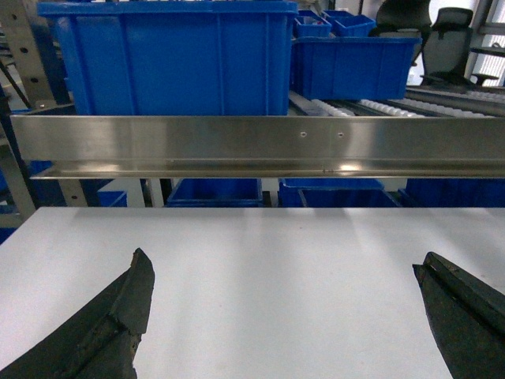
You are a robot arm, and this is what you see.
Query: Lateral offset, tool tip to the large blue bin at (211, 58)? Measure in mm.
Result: Left: 78 millimeters.
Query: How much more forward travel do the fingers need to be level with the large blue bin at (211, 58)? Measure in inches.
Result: 16.4 inches.
